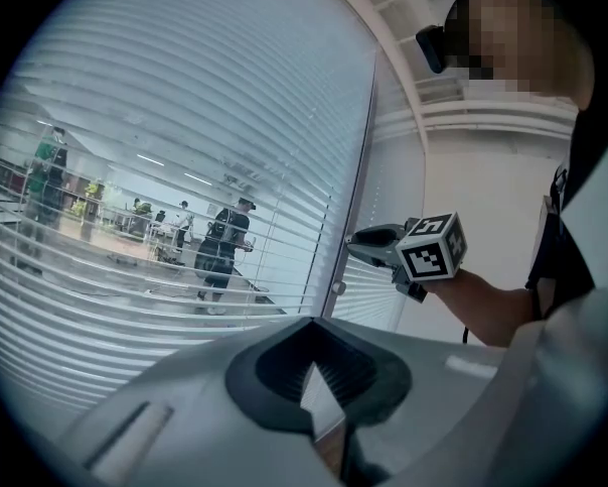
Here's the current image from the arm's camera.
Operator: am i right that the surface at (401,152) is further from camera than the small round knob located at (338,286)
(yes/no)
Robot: yes
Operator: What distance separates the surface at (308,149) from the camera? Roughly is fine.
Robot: 263mm
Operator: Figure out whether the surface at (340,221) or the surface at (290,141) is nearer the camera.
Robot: the surface at (290,141)
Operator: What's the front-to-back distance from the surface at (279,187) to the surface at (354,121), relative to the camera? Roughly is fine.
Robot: 101mm
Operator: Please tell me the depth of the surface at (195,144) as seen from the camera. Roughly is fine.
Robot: 149mm
